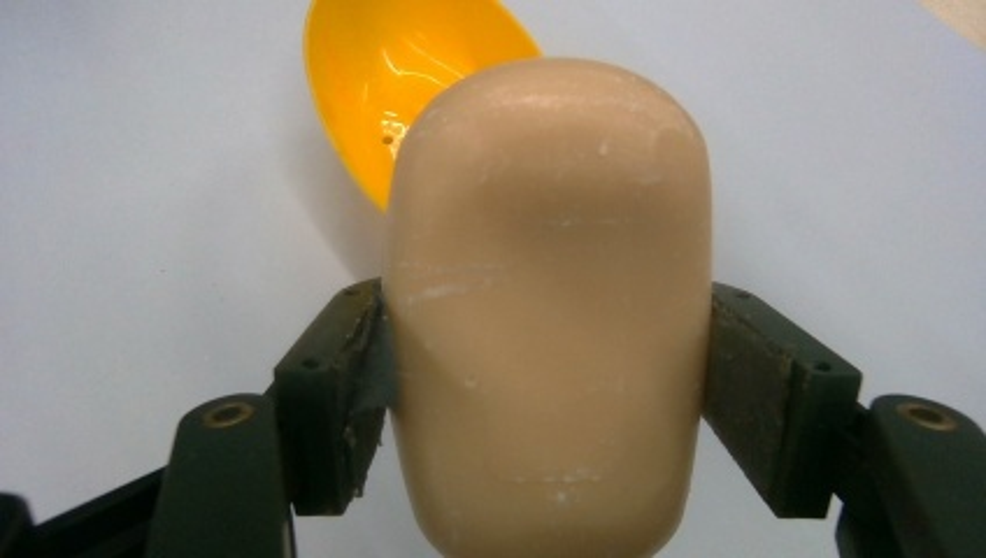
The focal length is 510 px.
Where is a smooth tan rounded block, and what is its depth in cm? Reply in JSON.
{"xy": [545, 270], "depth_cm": 7.5}
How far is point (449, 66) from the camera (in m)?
0.198
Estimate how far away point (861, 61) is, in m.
0.247
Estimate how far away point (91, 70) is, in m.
0.225
